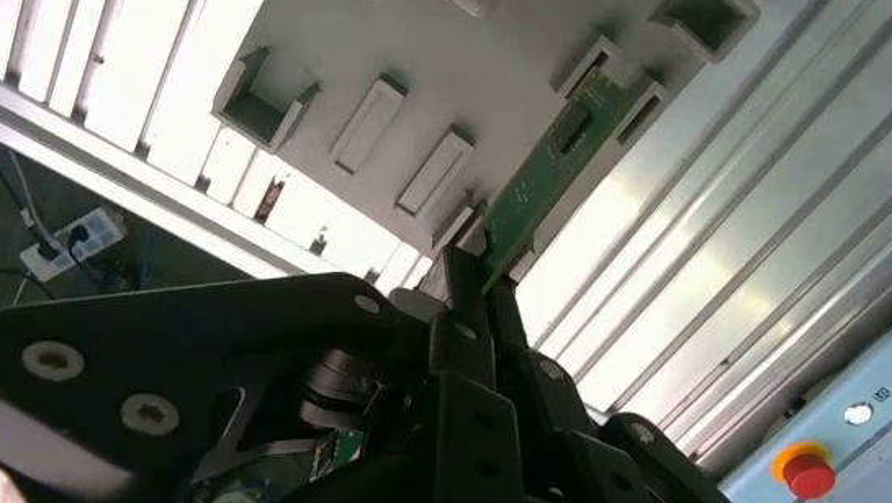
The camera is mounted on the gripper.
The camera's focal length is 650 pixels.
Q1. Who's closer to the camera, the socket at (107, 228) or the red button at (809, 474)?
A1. The red button

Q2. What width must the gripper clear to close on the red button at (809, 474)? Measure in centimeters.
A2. Approx. 3 cm

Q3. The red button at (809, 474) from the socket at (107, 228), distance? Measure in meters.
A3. Approx. 1.30 m

